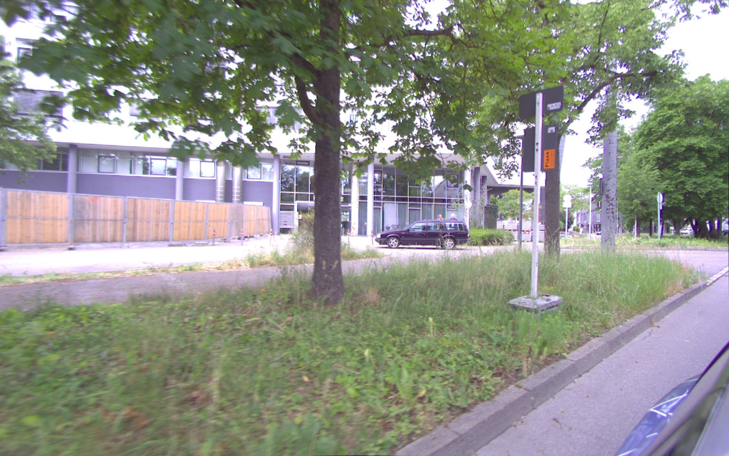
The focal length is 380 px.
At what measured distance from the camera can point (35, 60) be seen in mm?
2184

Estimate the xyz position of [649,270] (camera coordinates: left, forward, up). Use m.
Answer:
(-5.31, 6.91, -0.83)

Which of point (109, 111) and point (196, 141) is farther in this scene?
point (109, 111)

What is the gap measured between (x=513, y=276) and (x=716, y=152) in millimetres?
27601

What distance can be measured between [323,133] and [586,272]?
522 centimetres

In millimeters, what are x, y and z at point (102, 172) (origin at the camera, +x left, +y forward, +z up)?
(20161, 29541, 3830)

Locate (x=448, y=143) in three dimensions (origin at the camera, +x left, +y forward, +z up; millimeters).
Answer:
(-1324, 5613, 1147)

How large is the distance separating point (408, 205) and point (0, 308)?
101 ft

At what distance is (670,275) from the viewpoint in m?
7.56

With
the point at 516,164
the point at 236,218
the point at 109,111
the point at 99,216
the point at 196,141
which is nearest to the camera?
the point at 196,141

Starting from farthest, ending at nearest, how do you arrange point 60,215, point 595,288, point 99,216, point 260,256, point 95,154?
point 95,154, point 99,216, point 60,215, point 260,256, point 595,288

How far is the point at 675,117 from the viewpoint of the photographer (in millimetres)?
25799

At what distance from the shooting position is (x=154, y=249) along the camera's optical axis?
53.7 feet

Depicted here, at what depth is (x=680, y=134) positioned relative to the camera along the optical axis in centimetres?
2588

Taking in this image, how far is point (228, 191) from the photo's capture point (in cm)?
3130

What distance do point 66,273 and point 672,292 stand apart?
533 inches

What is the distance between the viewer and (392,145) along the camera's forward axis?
23.4 ft

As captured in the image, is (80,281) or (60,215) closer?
(80,281)

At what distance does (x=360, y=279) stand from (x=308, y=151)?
2416 cm

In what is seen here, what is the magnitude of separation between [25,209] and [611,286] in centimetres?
1854

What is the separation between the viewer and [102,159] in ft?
97.9

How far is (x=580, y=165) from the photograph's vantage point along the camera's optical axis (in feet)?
128

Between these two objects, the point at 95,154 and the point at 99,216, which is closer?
the point at 99,216
